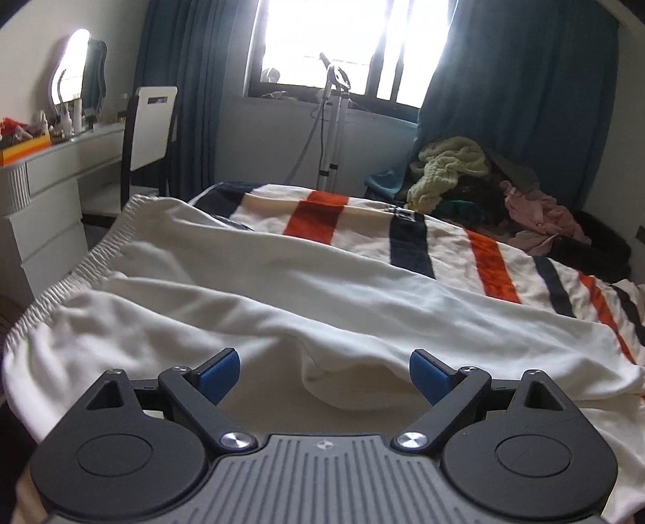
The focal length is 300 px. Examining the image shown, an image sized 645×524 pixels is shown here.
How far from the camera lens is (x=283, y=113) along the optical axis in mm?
1542

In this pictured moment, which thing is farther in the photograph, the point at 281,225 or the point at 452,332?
the point at 281,225

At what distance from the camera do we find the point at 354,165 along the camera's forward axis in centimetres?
164.8

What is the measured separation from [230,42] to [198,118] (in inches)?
20.25

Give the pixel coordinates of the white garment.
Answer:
(242, 290)

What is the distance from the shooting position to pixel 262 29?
4.396 ft

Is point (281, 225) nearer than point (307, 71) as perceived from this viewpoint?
Yes

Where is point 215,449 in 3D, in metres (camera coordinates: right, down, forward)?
(-0.026, 0.040, 0.060)

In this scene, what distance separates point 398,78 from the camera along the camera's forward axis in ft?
4.848

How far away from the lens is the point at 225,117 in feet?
5.138

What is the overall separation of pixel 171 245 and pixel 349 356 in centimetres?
27.0

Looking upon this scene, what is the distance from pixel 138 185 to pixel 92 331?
1679 mm

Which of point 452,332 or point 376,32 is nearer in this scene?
point 452,332

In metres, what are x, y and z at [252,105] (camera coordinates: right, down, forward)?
(-0.429, -1.041, 1.524)

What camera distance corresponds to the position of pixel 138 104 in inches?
32.85

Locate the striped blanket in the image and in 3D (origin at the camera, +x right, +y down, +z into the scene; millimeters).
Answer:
(496, 262), at (404, -45, 630)

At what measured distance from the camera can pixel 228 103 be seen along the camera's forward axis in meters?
1.520

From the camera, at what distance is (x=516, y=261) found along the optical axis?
0.657 meters

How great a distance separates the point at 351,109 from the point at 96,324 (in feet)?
5.518
